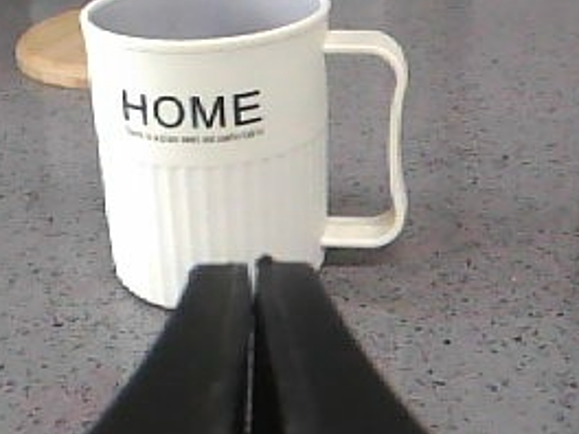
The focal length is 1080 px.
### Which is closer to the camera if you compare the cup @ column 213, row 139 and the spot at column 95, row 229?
the cup @ column 213, row 139

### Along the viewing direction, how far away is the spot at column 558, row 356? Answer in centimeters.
around 34.1cm

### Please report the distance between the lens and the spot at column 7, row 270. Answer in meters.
around 0.397m

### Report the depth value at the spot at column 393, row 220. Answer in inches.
around 14.8in

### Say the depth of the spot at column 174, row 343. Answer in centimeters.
around 9.5cm

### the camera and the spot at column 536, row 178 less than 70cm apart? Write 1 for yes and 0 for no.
1

